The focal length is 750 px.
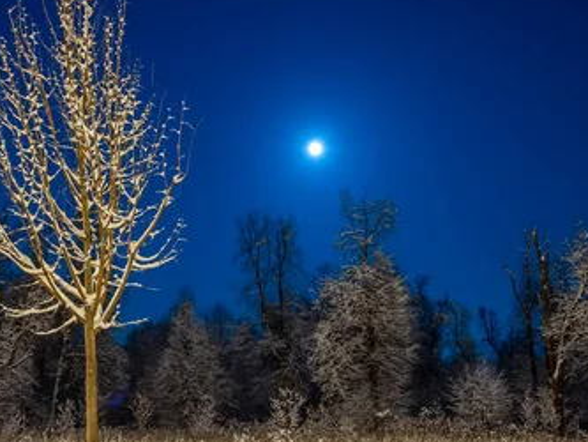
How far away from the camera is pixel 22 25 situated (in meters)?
7.63

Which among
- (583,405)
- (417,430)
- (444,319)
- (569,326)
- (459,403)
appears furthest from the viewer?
(444,319)

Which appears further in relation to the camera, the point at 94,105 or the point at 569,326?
the point at 569,326

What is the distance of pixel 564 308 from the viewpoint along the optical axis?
2778 centimetres

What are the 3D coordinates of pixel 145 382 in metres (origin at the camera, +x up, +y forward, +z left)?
(-11.33, 51.60, 10.40)

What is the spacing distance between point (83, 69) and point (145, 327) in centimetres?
6634

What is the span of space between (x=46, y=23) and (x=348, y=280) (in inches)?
1034

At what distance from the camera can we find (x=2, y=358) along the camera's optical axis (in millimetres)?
30071

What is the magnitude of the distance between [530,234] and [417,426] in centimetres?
793

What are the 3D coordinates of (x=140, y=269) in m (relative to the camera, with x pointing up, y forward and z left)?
(-0.50, 7.69, 1.60)

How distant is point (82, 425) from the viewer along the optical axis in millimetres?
38744

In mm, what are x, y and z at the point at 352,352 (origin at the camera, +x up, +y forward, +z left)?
(-5592, 31953, -2451)

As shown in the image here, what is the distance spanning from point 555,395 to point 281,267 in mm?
16537

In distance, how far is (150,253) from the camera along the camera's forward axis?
792cm

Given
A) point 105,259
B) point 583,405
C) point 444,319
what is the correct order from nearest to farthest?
point 105,259 → point 583,405 → point 444,319

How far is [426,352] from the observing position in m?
54.5

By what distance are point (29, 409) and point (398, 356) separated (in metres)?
18.0

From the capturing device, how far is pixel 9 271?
107ft

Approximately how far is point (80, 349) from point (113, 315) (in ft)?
96.1

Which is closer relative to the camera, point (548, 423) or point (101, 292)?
point (101, 292)

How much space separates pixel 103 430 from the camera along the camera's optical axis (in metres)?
23.1

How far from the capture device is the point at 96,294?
7.13 m

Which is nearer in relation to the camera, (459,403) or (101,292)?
(101,292)
